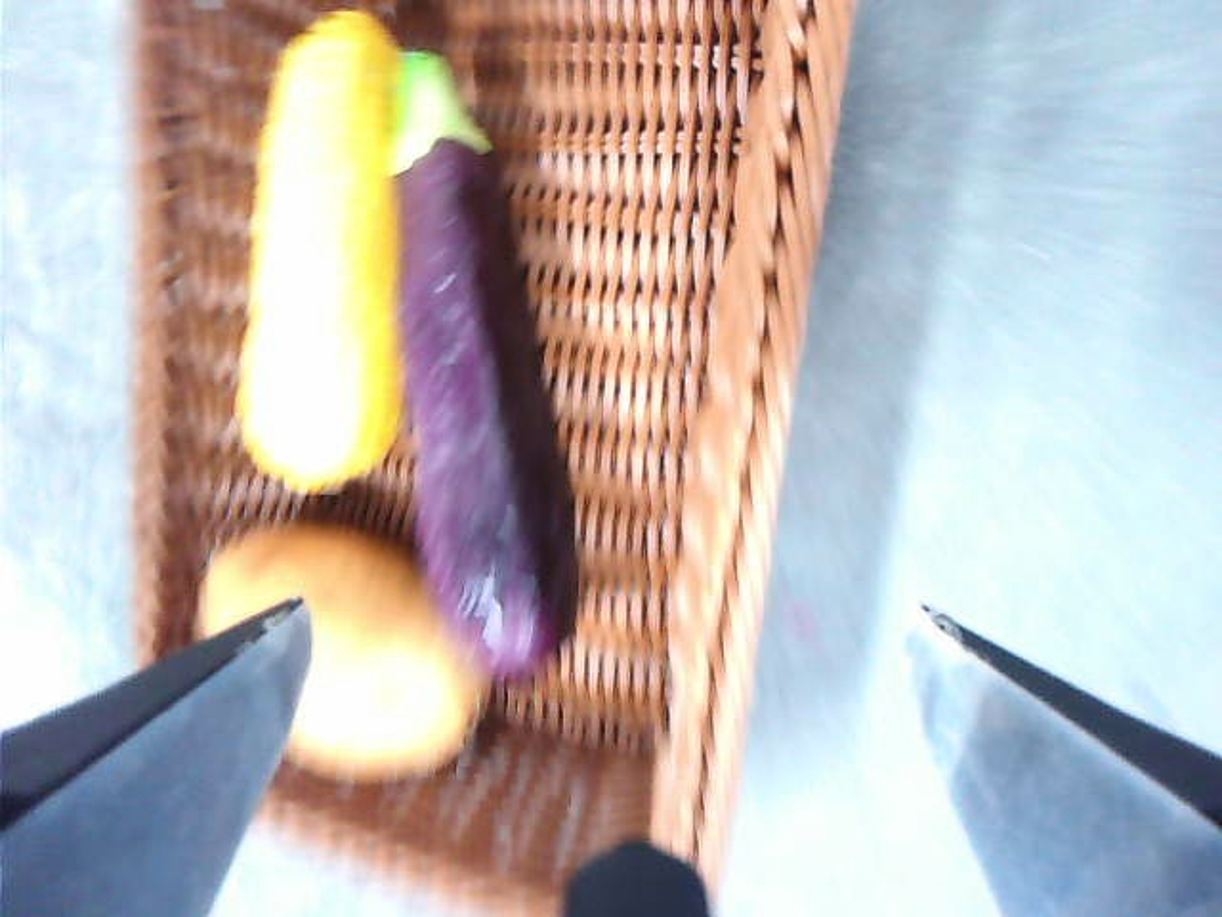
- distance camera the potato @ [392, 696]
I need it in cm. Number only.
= 24.1
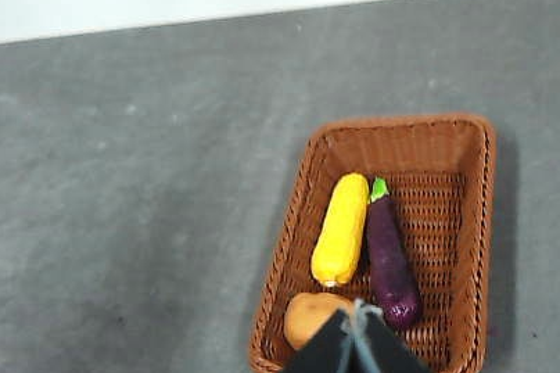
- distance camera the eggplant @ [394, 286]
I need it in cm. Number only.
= 52.8
